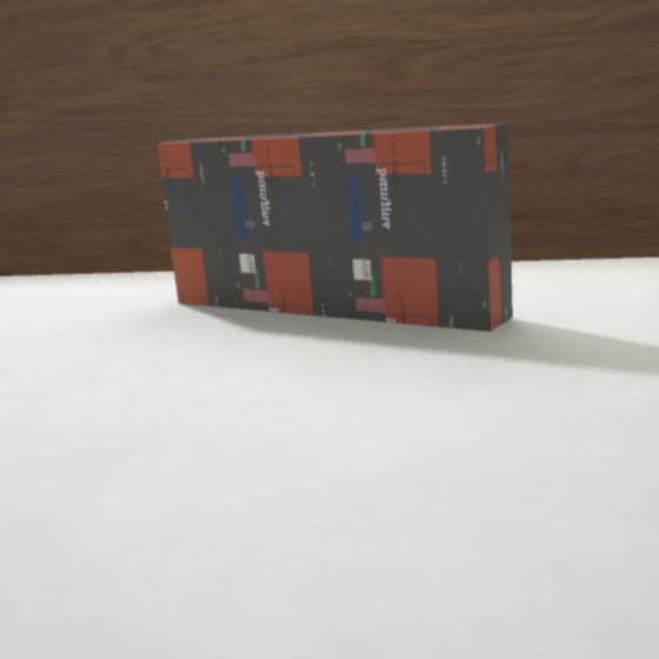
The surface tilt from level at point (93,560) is 0°.
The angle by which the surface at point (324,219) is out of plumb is 0°.
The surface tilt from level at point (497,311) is 90°.
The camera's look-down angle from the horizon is 15°.
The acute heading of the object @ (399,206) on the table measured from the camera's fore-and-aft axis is 55°.
